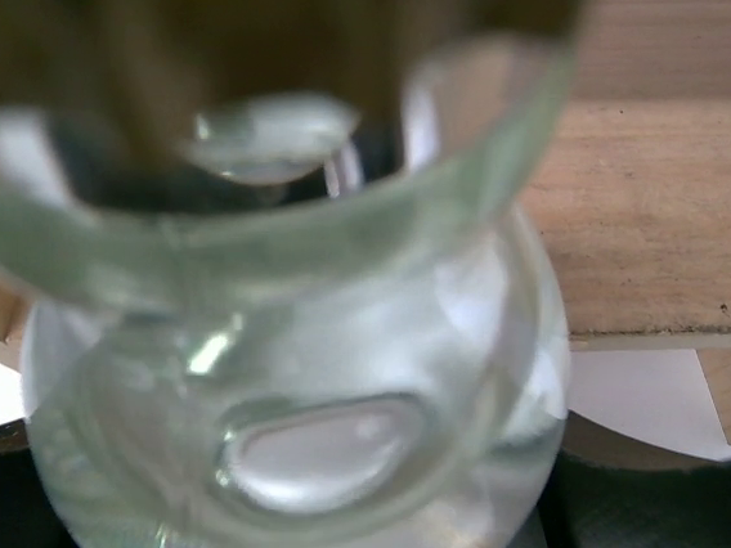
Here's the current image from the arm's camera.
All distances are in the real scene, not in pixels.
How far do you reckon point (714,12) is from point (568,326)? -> 183 mm
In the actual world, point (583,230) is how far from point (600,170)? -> 30 mm
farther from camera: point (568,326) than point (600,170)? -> no
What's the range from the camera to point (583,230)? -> 179 mm
